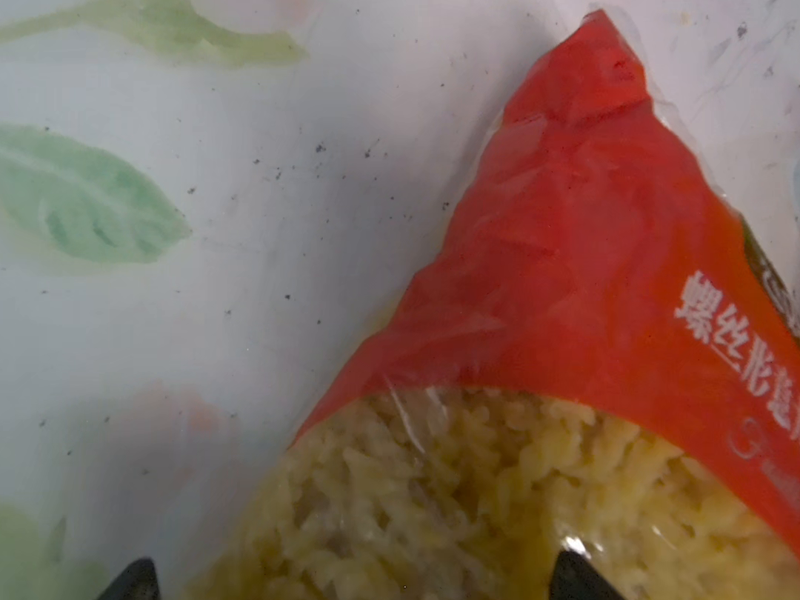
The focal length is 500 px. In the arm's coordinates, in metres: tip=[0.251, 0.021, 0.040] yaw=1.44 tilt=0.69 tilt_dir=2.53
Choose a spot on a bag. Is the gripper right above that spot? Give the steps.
Bag: at (590, 397)
Going straight down, the gripper lands at: (298, 523)
Gap right in the picture ≈ 0.037 m
Gap up in the picture ≈ 0.032 m
Picture right, in the arm's axes = (cos(yaw), sin(yaw)) = (cos(1.44), sin(1.44)) = (0.130, 0.991)
Picture up, in the arm's axes = (-sin(yaw), cos(yaw)) = (-0.991, 0.130)
Move = gap right * picture right + gap up * picture up = 0.037 * (0.130, 0.991) + 0.032 * (-0.991, 0.130) = (-0.027, 0.041) m
Goal = tip + move = (0.251, 0.021) + (-0.027, 0.041) = (0.224, 0.062) m
Distance to move = sqrt((-0.027)^2 + 0.041^2) = 0.049 m
Lined up (within 0.02 m)? 0.049 >= 0.02, so no
